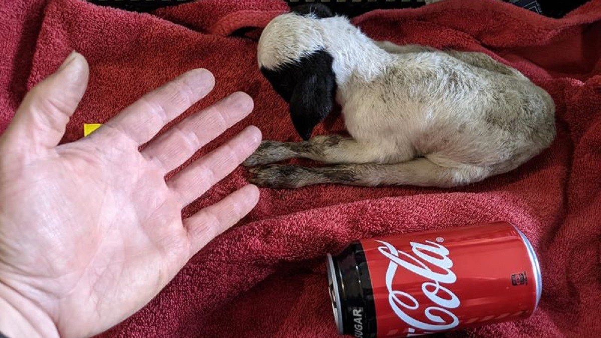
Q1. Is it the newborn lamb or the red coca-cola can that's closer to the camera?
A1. the red coca-cola can

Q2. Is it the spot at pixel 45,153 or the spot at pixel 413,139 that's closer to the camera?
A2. the spot at pixel 45,153

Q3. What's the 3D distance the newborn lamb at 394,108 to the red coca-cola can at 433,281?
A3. about 0.153m

